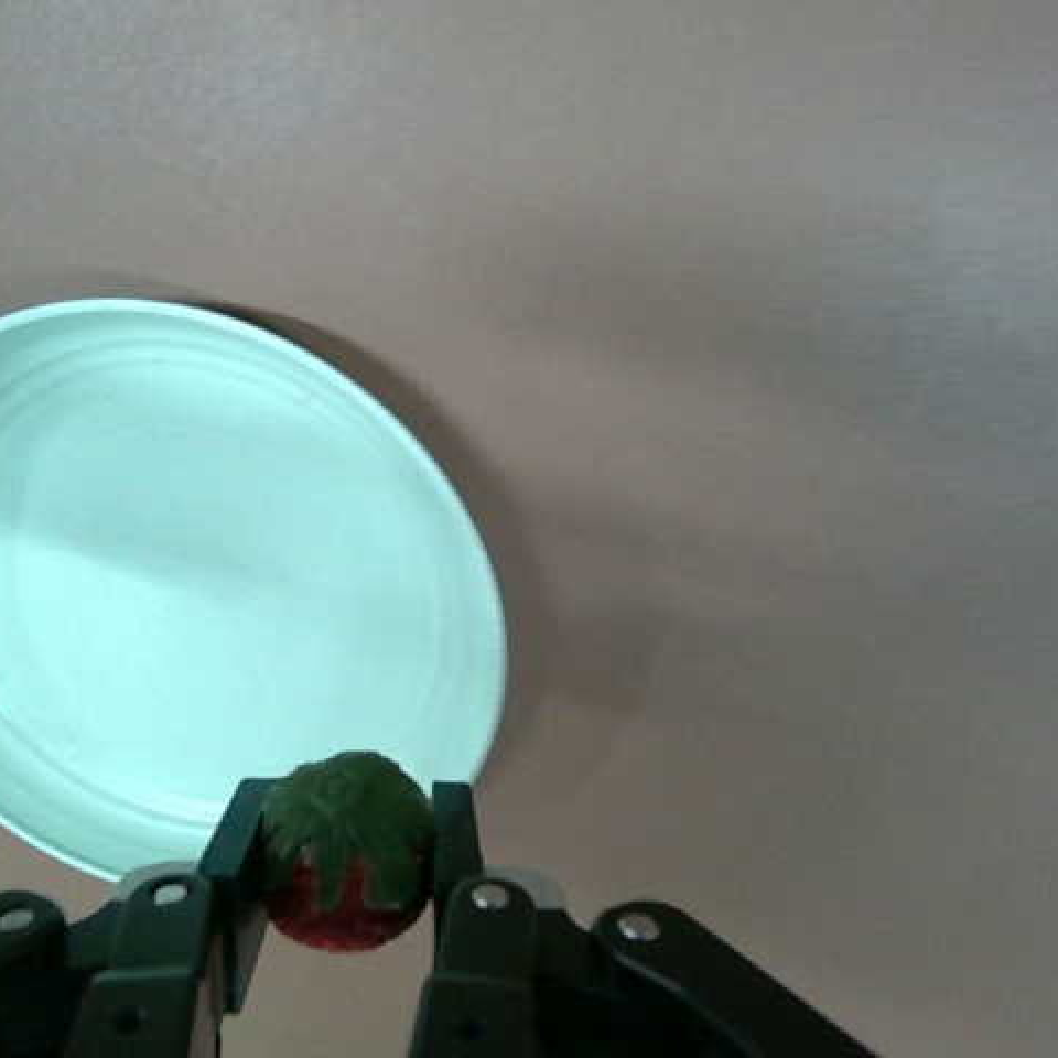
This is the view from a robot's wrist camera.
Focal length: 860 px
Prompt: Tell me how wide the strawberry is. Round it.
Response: 3 cm.

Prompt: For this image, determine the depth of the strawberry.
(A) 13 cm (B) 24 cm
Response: A

